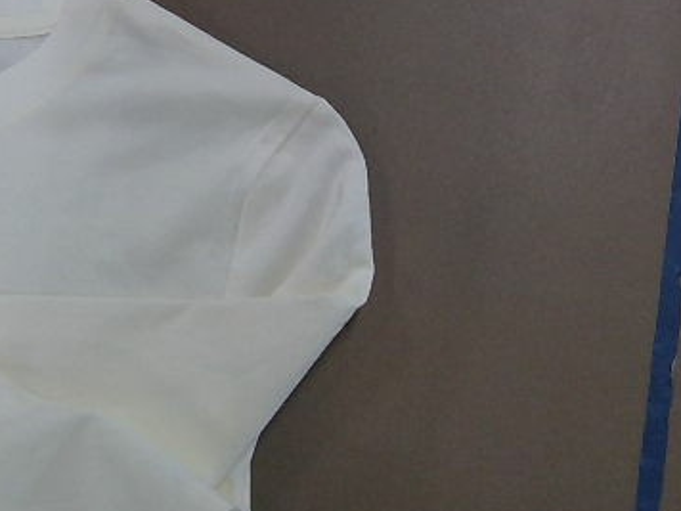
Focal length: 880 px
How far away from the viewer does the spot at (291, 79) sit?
40.9 centimetres
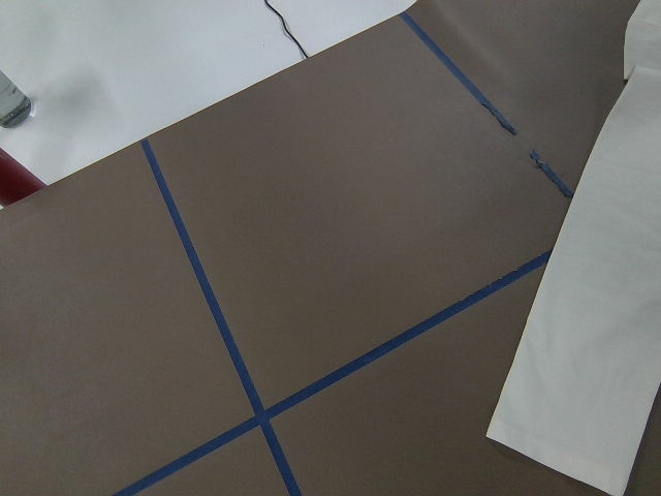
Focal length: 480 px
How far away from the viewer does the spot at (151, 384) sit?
50.1 centimetres
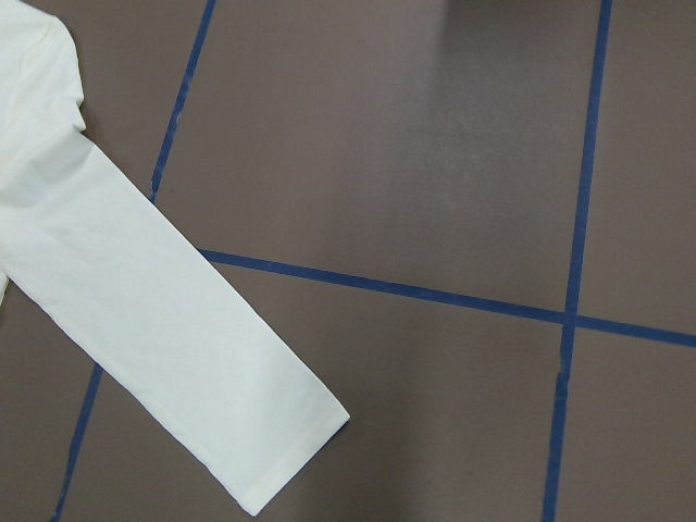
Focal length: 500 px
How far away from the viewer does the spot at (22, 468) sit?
44.5 centimetres
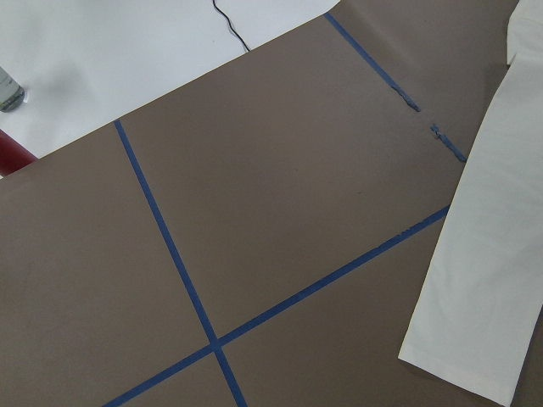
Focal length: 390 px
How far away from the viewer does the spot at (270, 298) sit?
49.2 centimetres
